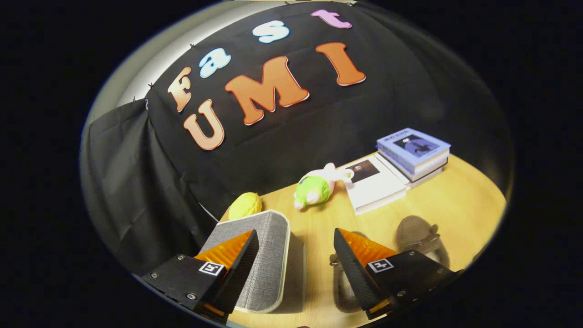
How far is the yellow plush at (245, 205) beyond the grey fabric storage box at (263, 255) as seen from the camera, in mm? No need to be exact.
362 mm
does the camera sit more than 600 mm from the white book at (375, 184)
Yes or no?
no
Range to the surface at (359, 101), in mm? No need to be exact.
611 mm
Tell me the distance from the viewpoint to the surface at (251, 71). Give it in mm. No need to be exact.
577 mm
What's the distance between the yellow plush at (245, 205) and the grey fabric storage box at (263, 255), in mm? No need to be exact.
393 mm
Range to the surface at (324, 123), in mm? No need to be exact.
684 mm
Not the pixel distance, the real one: how far is the white book at (375, 184) from the surface at (359, 101), in mm? No need to be exact.
482 mm
At what distance from the camera does the surface at (313, 135) appear, in mm? No need to be exact.
717 mm
